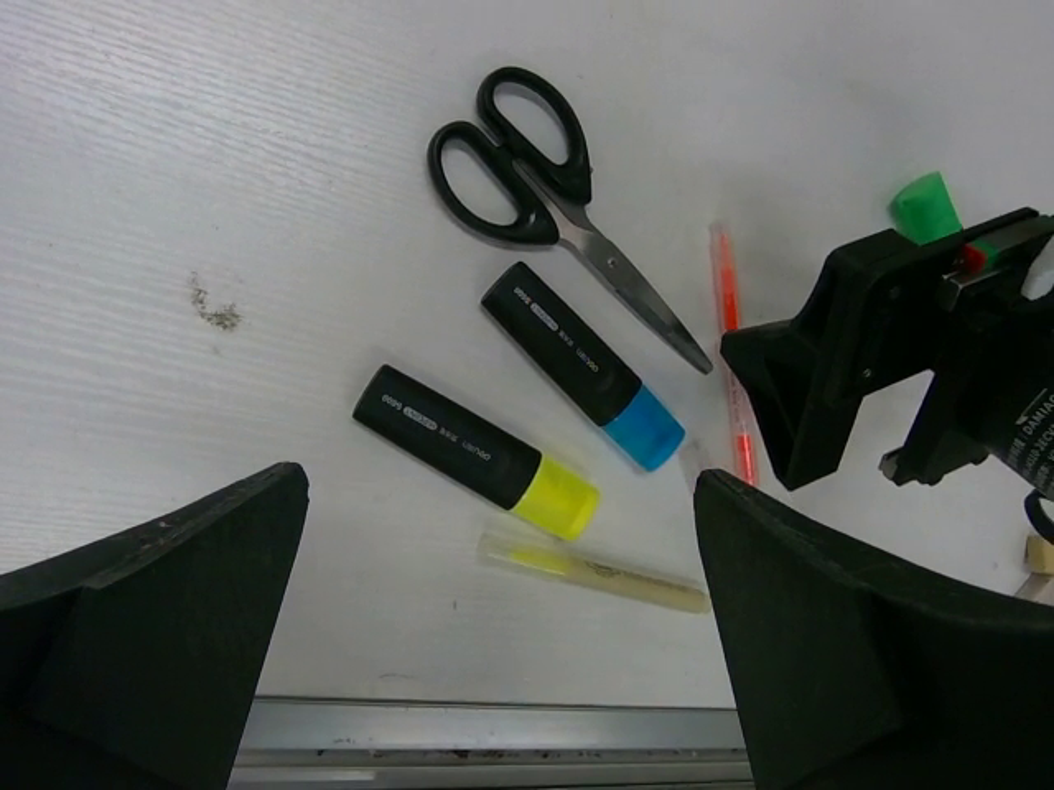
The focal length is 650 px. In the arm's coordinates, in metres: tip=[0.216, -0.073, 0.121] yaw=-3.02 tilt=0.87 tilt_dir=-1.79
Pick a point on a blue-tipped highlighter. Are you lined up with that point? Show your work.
Blue-tipped highlighter: pixel (580, 362)
Where the gripper would land, going straight down: (407, 431)
Gap right in the image: about 0.070 m
Gap up in the image: about 0.026 m
Image right, in the arm's axes = (cos(yaw), sin(yaw)) = (cos(-3.02), sin(-3.02)) = (-0.993, -0.121)
Image up, in the arm's axes = (-sin(yaw), cos(yaw)) = (0.121, -0.993)
Move = gap right * image right + gap up * image up = 0.070 * (-0.993, -0.121) + 0.026 * (0.121, -0.993) = (-0.066, -0.034) m
Goal = tip + move = (0.216, -0.073) + (-0.066, -0.034) = (0.150, -0.107) m
Distance to move = sqrt((-0.066)^2 + (-0.034)^2) = 0.074 m
Lined up (within 0.02 m)? 0.074 >= 0.02, so no
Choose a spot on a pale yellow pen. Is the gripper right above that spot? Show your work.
Pale yellow pen: pixel (557, 563)
Where the gripper would land, going straight down: (407, 431)
Gap right in the image: about 0.065 m
Gap up in the image: about -0.060 m
Image right, in the arm's axes = (cos(yaw), sin(yaw)) = (cos(-3.02), sin(-3.02)) = (-0.993, -0.121)
Image up, in the arm's axes = (-sin(yaw), cos(yaw)) = (0.121, -0.993)
Move = gap right * image right + gap up * image up = 0.065 * (-0.993, -0.121) + (-0.060) * (0.121, -0.993) = (-0.072, 0.052) m
Goal = tip + move = (0.216, -0.073) + (-0.072, 0.052) = (0.144, -0.021) m
Distance to move = sqrt((-0.072)^2 + 0.052^2) = 0.089 m
Lined up (within 0.02 m)? 0.089 >= 0.02, so no
